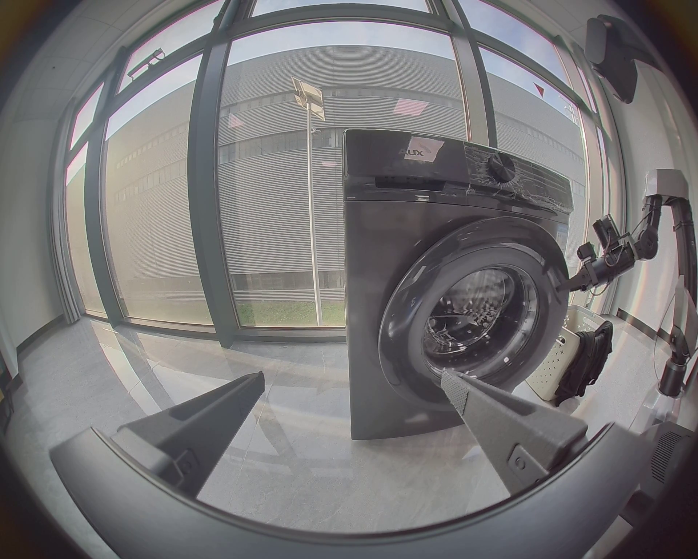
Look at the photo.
### The point at [359, 182] vs the point at [304, 272]: is the first one farther from the camera?
No.

### The point at [243, 334] vs the point at [268, 213]: is the first one farther from the camera?
Yes.

### The point at [247, 279] vs the point at [432, 413]: is the first one farther from the camera?
Yes.

